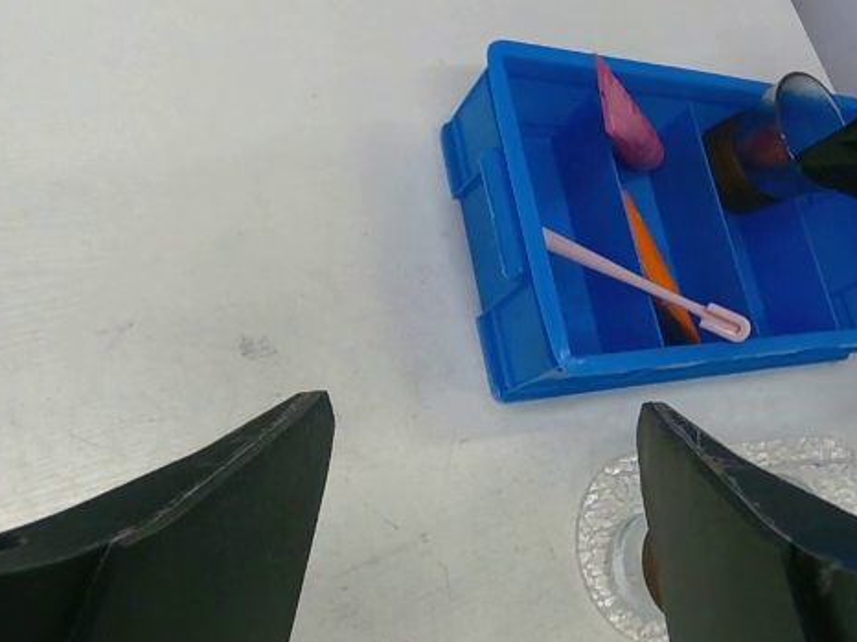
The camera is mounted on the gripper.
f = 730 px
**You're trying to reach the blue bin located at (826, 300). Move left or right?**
right

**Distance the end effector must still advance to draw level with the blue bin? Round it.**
roughly 11 in

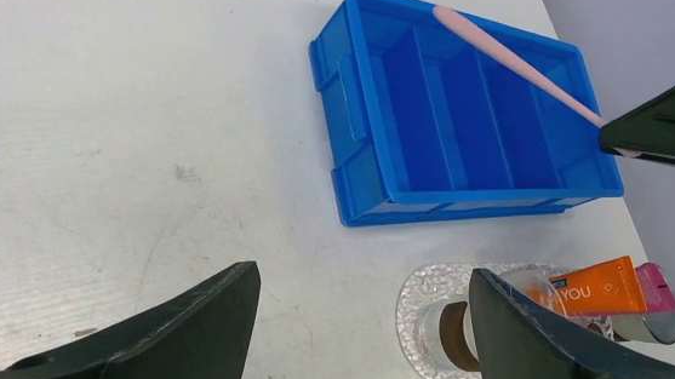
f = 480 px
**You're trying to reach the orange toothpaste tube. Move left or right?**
right

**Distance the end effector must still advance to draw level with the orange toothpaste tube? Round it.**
roughly 5 in

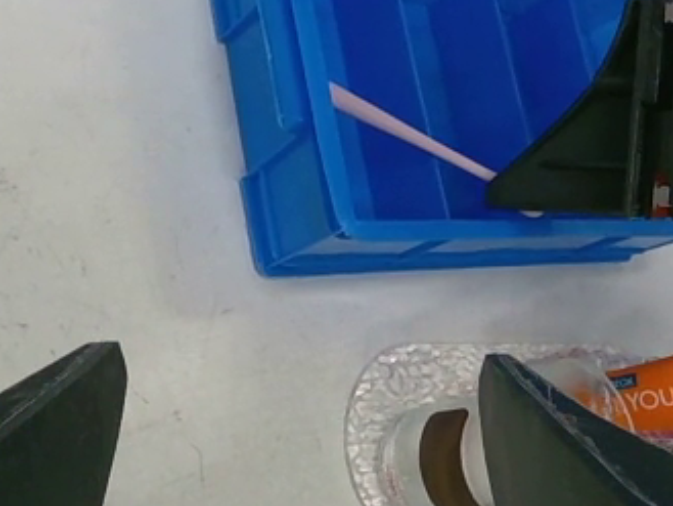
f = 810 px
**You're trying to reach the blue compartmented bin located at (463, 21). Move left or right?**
right

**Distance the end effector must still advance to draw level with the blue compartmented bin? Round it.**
roughly 15 in

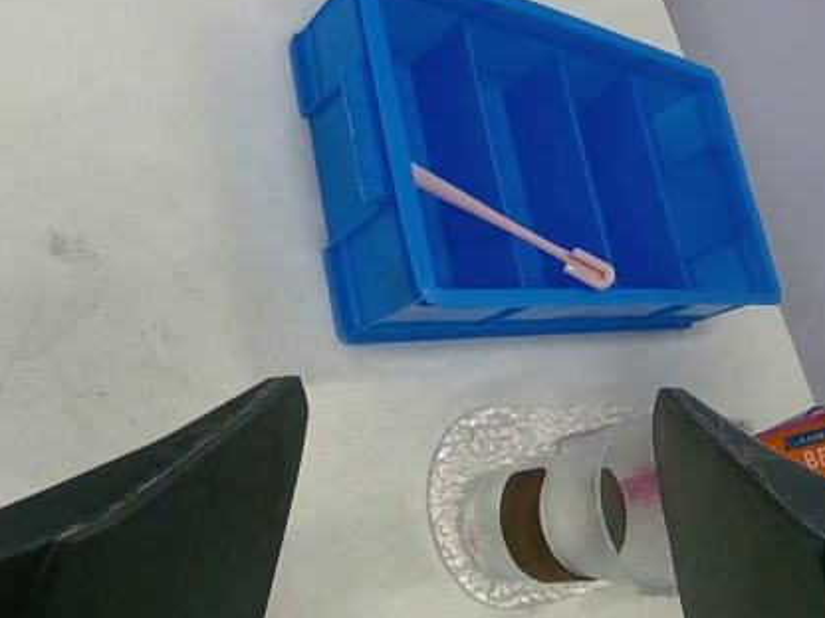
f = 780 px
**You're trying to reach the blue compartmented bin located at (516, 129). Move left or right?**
right

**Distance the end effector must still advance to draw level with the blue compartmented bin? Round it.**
roughly 15 in

